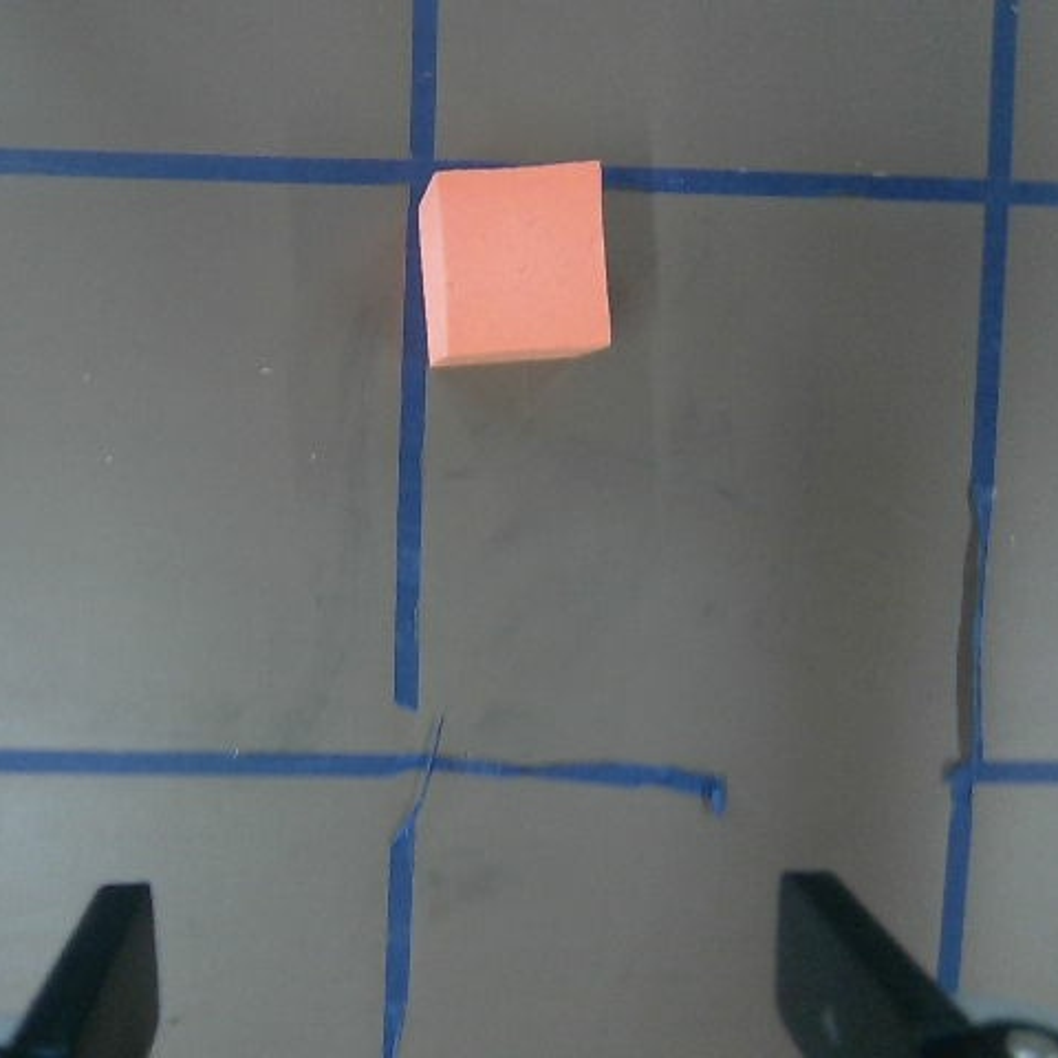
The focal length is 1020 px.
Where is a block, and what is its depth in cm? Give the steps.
Pixel: (508, 236)
Edge pixels: (508, 169), (520, 360)
Apparent size = sqrt((520 - 508)^2 + (360 - 169)^2) = 191 px
Physical size: about 6.5 cm
Depth = focal length * physical size / apparent size = 1020 * 6.5 / 191 = 34.7 cm
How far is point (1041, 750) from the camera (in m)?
0.43
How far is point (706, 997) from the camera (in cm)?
43.2
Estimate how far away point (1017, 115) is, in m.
0.41
